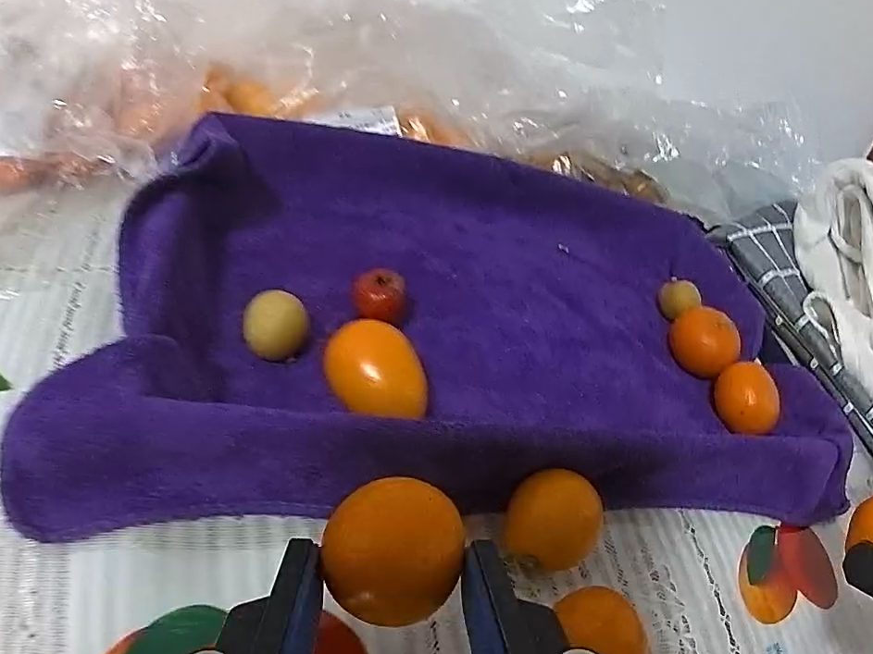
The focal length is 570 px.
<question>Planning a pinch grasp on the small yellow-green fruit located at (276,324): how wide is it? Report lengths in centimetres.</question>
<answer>It measures about 2.5 cm.</answer>
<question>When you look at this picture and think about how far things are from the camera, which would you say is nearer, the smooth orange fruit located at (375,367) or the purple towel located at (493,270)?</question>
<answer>The smooth orange fruit sits closer.</answer>
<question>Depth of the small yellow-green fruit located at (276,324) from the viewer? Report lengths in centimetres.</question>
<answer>I'd estimate 19.7 cm.</answer>
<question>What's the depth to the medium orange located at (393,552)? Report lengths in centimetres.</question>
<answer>It's 11.0 cm away.</answer>
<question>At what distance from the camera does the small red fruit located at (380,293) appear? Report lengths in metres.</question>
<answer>The small red fruit located at (380,293) sits about 0.223 m away.</answer>
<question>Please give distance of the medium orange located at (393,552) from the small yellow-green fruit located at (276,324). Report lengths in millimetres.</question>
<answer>Around 113 mm, point to point.</answer>
